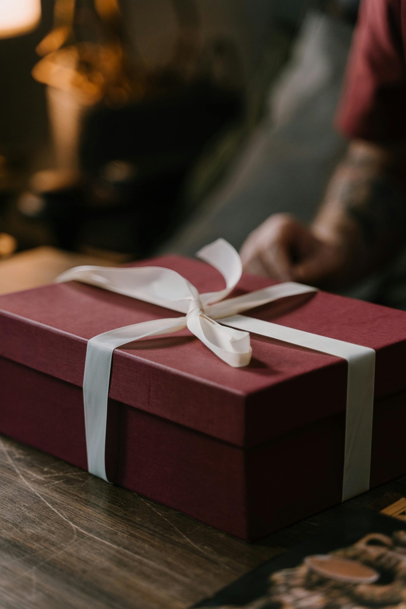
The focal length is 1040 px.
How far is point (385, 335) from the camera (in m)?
0.89
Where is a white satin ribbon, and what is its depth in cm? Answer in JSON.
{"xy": [219, 343], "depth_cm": 86.5}
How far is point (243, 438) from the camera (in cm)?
79.0
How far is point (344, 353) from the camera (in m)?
0.85
